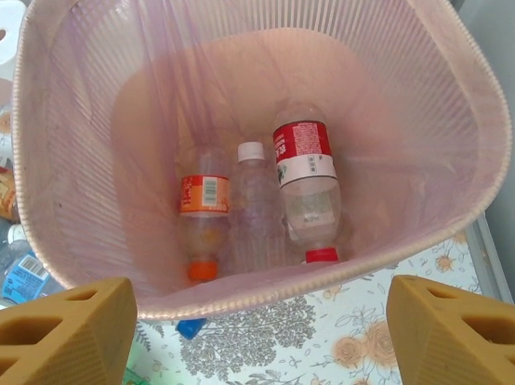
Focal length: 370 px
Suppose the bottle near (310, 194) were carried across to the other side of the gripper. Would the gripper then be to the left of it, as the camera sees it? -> no
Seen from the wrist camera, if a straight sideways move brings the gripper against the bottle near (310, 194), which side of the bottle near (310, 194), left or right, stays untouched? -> right
